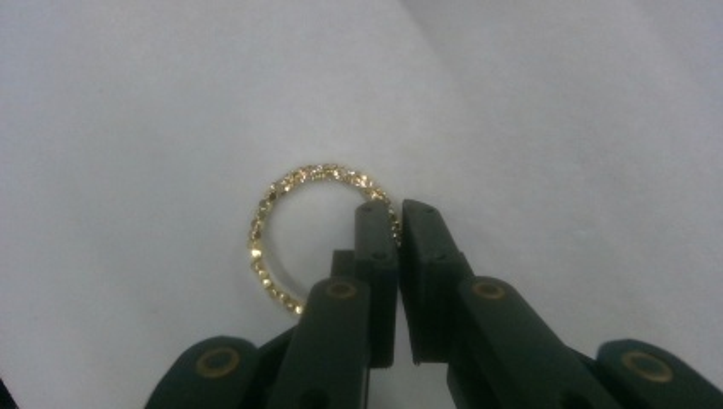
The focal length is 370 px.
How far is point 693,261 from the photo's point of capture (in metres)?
0.114

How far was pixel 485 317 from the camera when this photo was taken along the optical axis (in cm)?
6.3

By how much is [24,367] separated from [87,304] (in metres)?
0.026

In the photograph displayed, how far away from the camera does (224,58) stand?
0.375 ft

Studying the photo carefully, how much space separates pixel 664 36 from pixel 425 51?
2.98 inches

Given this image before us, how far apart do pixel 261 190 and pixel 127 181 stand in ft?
0.135

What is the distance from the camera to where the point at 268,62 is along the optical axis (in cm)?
11.4

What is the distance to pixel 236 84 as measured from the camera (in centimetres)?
11.4

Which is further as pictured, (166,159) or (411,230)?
(166,159)

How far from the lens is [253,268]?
112mm

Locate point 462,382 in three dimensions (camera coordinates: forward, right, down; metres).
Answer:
(0.069, 0.019, 0.033)

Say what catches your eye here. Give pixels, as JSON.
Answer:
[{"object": "gold beaded bracelet", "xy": [282, 200]}]

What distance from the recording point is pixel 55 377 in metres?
0.110

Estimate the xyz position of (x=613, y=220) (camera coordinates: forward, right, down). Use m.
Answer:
(0.114, 0.079, 0.005)

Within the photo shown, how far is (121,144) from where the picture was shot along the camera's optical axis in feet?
0.369

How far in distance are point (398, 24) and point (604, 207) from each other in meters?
0.086

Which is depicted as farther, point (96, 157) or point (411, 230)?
point (96, 157)
